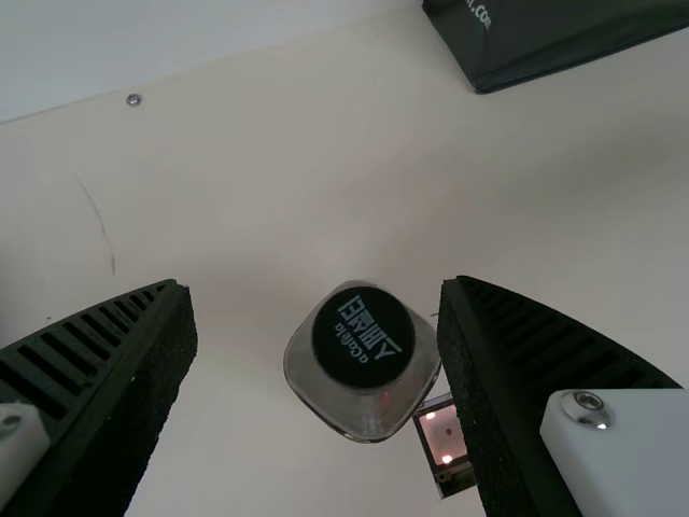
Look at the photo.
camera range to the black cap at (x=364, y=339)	15.1 cm
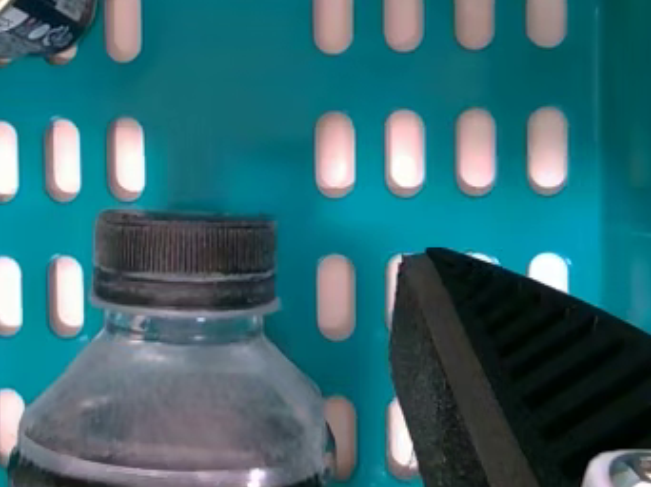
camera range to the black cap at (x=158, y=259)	14.5 cm
